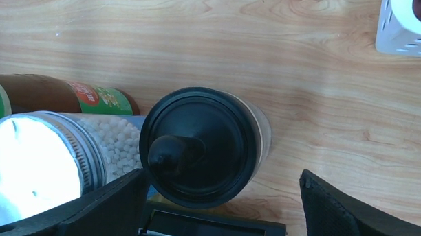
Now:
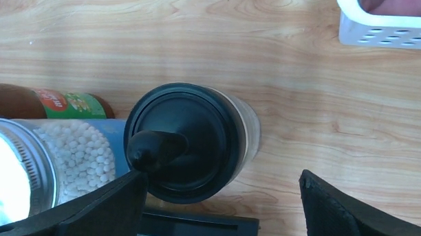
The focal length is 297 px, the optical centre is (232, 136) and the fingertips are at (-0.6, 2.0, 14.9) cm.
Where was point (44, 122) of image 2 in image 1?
[82, 116]
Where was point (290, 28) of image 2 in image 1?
[325, 33]
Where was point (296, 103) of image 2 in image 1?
[327, 109]
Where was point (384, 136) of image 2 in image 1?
[415, 147]
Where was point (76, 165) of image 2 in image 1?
[115, 162]
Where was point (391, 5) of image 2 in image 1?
out of view
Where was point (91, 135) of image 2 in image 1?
[130, 132]
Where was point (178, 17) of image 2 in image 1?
[211, 16]
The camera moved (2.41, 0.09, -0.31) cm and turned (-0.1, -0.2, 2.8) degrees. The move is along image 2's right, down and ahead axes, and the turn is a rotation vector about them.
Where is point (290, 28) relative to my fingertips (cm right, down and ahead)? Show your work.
In image 1: (325, 33)
Lens distortion: small
Without the rotation = (325, 33) rotated by (0.1, 0.2, -2.8) degrees = (321, 28)
Shift in x = 321 - 290 = 31 px
Pixels from centre = 321 - 232 = 89 px
Depth = (focal length * move right - pixels from centre * move ahead) / shift = (297 * 2.41 - 89 * (-0.31)) / 31 = (715.77 - (-27.59)) / 31 = 743.36 / 31 = 24.0 cm
Right of the camera = (x - centre x) * depth / focal length = (290 - 232) * 24.0 / 297 = 4.7 cm
Down from the camera = (y - centre y) * depth / focal length = (28 - 136) * 24.0 / 297 = -8.7 cm
Offset = (right, down, depth) - fingertips = (4.7, -8.7, 24.0) - (-0.6, 2.0, 14.9) = (5.3, -10.7, 9.1) cm
Between the fingers? no
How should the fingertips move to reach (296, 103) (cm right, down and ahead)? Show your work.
In image 1: (327, 109)
Lens distortion: small
Without the rotation = (327, 109) rotated by (0.1, 0.2, -2.8) degrees = (327, 104)
Shift in x = 327 - 296 = 31 px
Pixels from centre = 327 - 232 = 95 px
Depth = (focal length * move right - pixels from centre * move ahead) / shift = (297 * 2.41 - 95 * (-0.31)) / 31 = (715.77 - (-29.45)) / 31 = 745.22 / 31 = 24.0 cm
Right of the camera = (x - centre x) * depth / focal length = (296 - 232) * 24.0 / 297 = 5.2 cm
Down from the camera = (y - centre y) * depth / focal length = (103 - 136) * 24.0 / 297 = -2.7 cm
Offset = (right, down, depth) - fingertips = (5.2, -2.7, 24.0) - (-0.6, 2.0, 14.9) = (5.8, -4.7, 9.1) cm
Between the fingers? no
